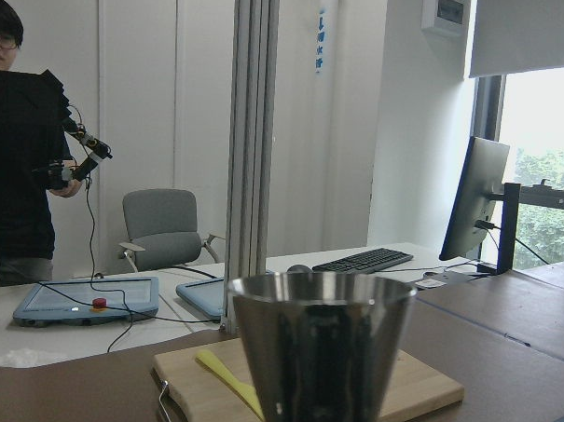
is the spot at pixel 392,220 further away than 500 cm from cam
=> no
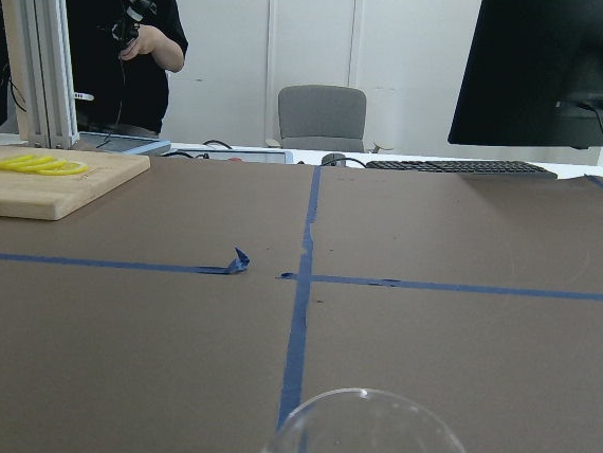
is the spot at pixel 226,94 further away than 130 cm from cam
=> yes
